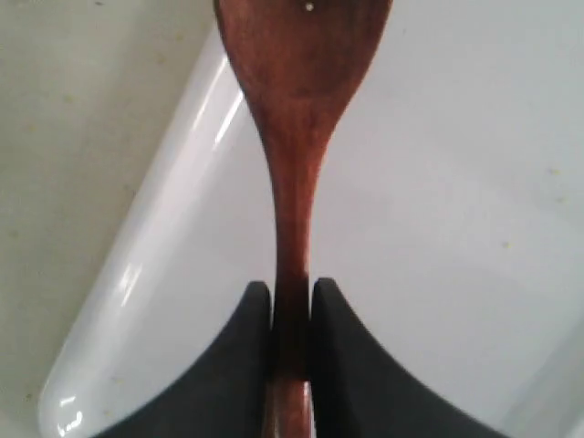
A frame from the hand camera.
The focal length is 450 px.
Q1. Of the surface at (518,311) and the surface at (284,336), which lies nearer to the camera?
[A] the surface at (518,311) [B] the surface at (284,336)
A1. [B]

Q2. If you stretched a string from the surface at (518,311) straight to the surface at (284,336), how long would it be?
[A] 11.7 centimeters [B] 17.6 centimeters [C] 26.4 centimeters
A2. [A]

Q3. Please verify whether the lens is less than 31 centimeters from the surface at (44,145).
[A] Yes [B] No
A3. [A]

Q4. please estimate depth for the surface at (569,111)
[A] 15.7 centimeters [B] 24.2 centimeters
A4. [A]

